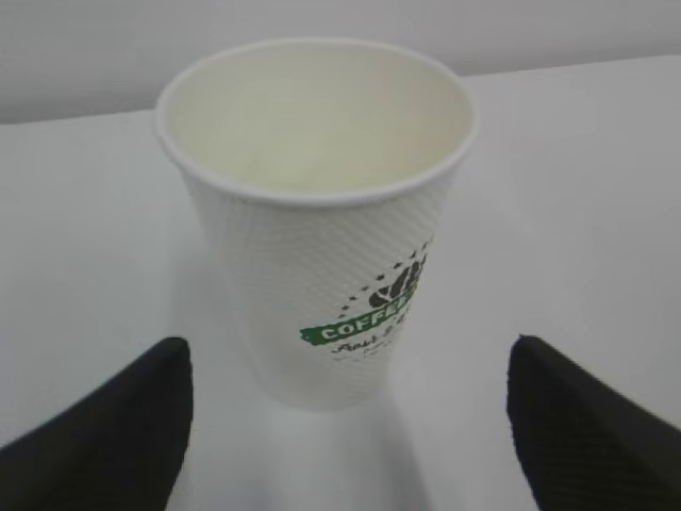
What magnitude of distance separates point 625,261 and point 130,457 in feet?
0.829

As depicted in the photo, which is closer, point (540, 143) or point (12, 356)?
point (12, 356)

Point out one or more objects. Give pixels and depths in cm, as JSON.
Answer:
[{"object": "cup", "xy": [320, 212], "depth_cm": 11.2}]

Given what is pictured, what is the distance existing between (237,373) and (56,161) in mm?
195

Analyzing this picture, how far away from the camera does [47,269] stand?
251 mm

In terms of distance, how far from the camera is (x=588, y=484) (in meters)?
0.081

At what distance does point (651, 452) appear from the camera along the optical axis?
2.82 inches

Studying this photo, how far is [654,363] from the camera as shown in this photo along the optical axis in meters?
0.219

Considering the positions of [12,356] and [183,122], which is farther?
[12,356]

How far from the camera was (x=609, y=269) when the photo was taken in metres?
0.259

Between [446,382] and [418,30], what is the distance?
11.36 inches

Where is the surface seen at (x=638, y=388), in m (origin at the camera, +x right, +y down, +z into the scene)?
(0.119, 0.060, 0.211)

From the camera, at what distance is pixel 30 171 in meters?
0.309

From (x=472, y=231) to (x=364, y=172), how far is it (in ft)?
0.354

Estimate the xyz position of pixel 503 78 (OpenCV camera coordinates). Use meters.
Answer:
(0.128, -0.125, 0.413)

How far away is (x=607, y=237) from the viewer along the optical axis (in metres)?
0.277

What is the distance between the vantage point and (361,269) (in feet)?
0.439
